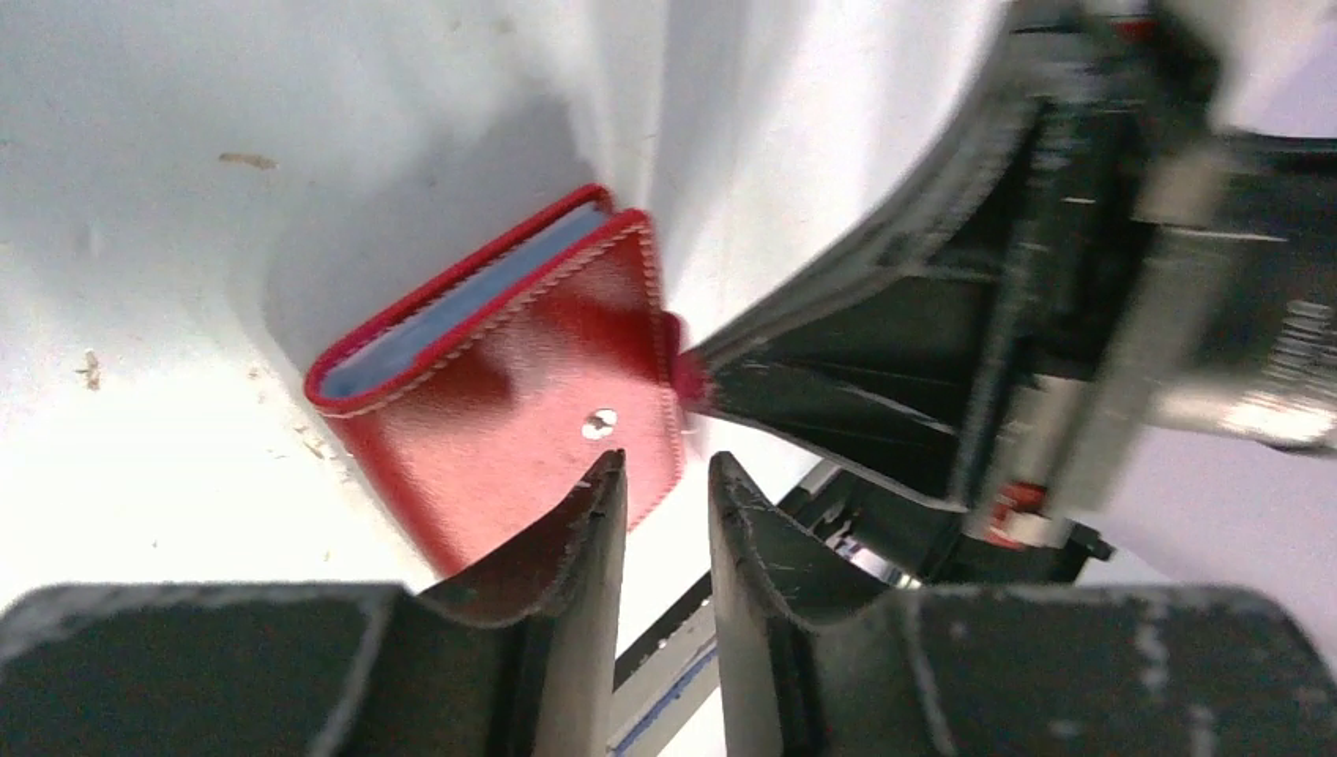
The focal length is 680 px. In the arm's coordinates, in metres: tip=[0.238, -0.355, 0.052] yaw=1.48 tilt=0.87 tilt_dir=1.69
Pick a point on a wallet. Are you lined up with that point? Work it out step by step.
Wallet: at (503, 377)
Where the gripper would land if lowered vertically: (583, 413)
Gap right in the image ~ -0.017 m
Gap up in the image ~ 0.022 m
Image right, in the arm's axes = (cos(yaw), sin(yaw)) = (cos(1.48), sin(1.48)) = (0.091, 0.996)
Image up, in the arm's axes = (-sin(yaw), cos(yaw)) = (-0.996, 0.091)
Move = gap right * image right + gap up * image up = -0.017 * (0.091, 0.996) + 0.022 * (-0.996, 0.091) = (-0.023, -0.015) m
New position = tip + move = (0.238, -0.355) + (-0.023, -0.015) = (0.215, -0.370) m
Length of the move = sqrt((-0.023)**2 + (-0.015)**2) = 0.027 m
Lined up (within 0.02 m)? 0.027 >= 0.02, so no
